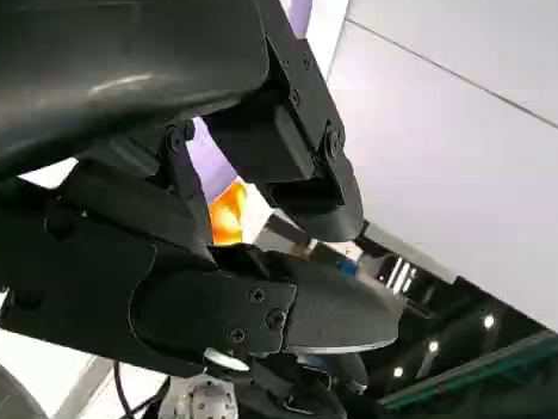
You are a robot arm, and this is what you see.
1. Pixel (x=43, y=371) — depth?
31.4 centimetres.
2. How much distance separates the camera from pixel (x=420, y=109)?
68.6 centimetres.
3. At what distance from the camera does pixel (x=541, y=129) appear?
60.2 centimetres.
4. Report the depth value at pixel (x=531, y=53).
54.5 centimetres.
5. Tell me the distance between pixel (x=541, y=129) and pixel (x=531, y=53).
10.7 centimetres.
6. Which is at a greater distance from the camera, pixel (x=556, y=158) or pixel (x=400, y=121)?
Pixel (x=400, y=121).
